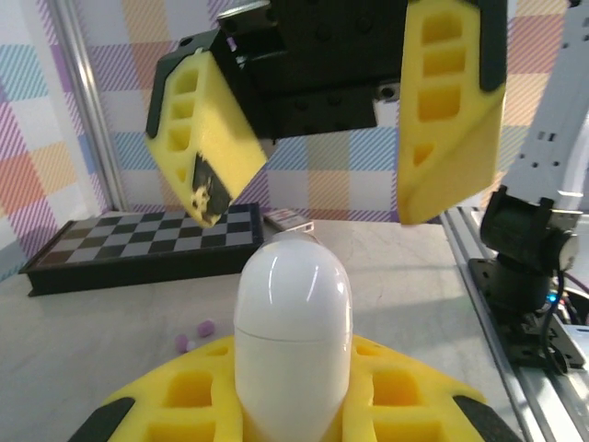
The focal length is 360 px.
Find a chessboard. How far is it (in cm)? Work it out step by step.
Location: (101, 252)
Opposite edges: (30, 260), (262, 234)
Span in the image = sqrt((262 - 30)**2 + (260 - 234)**2) = 233 px
Actual span ~ 35.5 cm
Distance = focal length * actual span / span in the image = 360 * 35.5 / 233 = 54.8 cm
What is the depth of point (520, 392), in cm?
34.4
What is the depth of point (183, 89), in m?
0.137
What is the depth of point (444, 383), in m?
0.064
